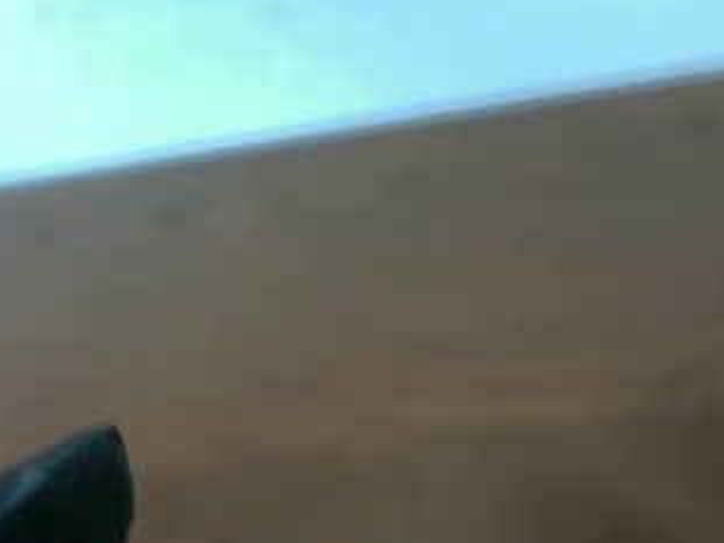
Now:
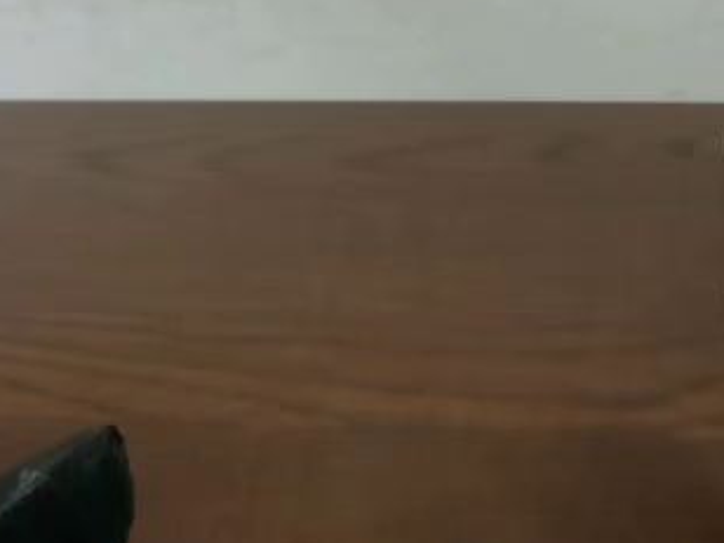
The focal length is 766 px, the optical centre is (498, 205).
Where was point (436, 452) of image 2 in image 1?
[515, 452]
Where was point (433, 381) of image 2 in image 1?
[503, 387]
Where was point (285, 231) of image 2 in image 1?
[349, 262]
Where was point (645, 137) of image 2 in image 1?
[665, 115]
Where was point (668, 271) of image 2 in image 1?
[701, 250]
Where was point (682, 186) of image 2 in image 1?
[706, 162]
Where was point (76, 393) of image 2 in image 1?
[201, 440]
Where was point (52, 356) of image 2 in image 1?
[173, 409]
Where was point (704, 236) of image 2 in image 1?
out of view
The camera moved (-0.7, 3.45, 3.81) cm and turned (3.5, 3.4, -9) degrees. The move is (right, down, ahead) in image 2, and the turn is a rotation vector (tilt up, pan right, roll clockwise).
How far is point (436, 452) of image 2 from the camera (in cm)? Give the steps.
Match in image 1: (515, 452)
Lens distortion: small
Without the rotation = (515, 452) rotated by (-3.5, -3.4, 9) degrees = (426, 501)
Disparity in y = 501 - 452 = 49 px
Pixels from centre = 501 - 205 = 296 px
Depth = (focal length * move down - pixels from centre * move ahead) / disparity = (766 * 3.45 - 296 * 3.81) / 49 = (2642.7 - 1127.76) / 49 = 1514.94 / 49 = 30.9 cm
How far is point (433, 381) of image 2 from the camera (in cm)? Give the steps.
Match in image 1: (503, 387)
Lens distortion: small
Without the rotation = (503, 387) rotated by (-3.5, -3.4, 9) degrees = (425, 432)
Disparity in y = 432 - 381 = 51 px
Pixels from centre = 432 - 205 = 227 px
Depth = (focal length * move down - pixels from centre * move ahead) / disparity = (766 * 3.45 - 227 * 3.81) / 51 = (2642.7 - 864.87) / 51 = 1777.83 / 51 = 34.9 cm
